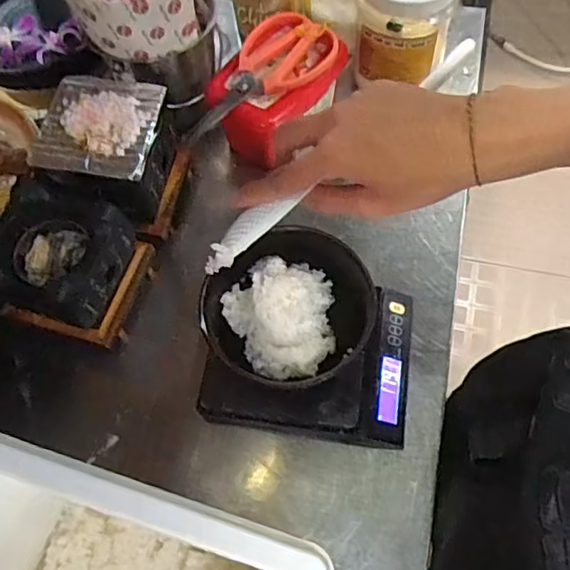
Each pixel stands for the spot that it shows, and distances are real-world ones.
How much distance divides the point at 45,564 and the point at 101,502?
0.163 meters

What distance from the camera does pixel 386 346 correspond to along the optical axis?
1.885 ft

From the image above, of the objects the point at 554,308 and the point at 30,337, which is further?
the point at 554,308

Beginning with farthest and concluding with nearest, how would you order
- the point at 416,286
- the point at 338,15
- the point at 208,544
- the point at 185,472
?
the point at 338,15, the point at 416,286, the point at 185,472, the point at 208,544

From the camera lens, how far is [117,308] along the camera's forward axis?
1.972 feet

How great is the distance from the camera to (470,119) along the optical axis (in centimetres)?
32.9

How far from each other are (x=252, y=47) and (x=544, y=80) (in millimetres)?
1407

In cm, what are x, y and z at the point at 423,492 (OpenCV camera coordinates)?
(13.0, 19.6, 53.4)

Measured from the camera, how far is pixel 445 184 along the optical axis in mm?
339

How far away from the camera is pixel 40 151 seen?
561 millimetres

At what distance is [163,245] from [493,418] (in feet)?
1.299

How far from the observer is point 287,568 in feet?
1.114

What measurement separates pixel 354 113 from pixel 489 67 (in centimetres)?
158.3

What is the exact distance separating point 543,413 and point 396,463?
242 mm

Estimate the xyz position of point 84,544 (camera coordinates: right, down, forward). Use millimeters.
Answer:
(-164, 213, 466)

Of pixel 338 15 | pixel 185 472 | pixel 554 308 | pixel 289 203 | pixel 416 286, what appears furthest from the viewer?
pixel 554 308

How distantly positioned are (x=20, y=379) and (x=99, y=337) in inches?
3.60

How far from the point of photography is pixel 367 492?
54.0 cm

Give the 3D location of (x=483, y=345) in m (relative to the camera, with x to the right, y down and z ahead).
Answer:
(0.492, 0.149, 1.405)

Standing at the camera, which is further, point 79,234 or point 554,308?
point 554,308

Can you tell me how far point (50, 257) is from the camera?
0.575m

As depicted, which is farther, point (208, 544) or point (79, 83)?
point (79, 83)

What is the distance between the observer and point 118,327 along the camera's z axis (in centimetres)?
59.9
